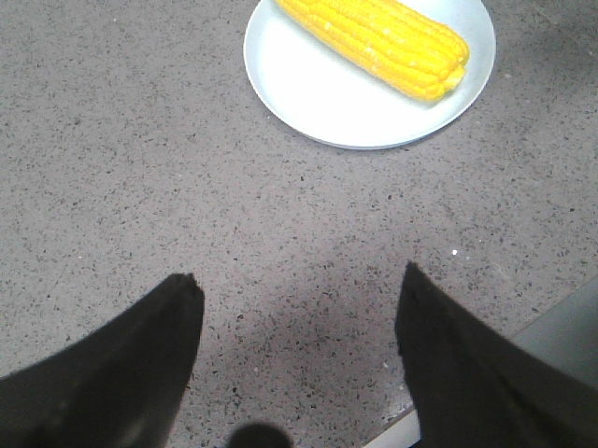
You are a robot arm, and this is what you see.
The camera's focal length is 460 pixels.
[request] Find the distance between the corn near (374, 39) and the camera.
1: 50 cm
2: 31 cm
[reply] 2
[request] If I drew a straight line from the spot at (249, 352) to the spot at (261, 92), how long would it be?
1: 83 cm
2: 18 cm
3: 177 cm
4: 38 cm
[reply] 2
[request] Along the viewing direction, how far away is the spot at (67, 117)?
1: 36 cm
2: 17 cm
3: 4 cm
4: 8 cm
[reply] 1
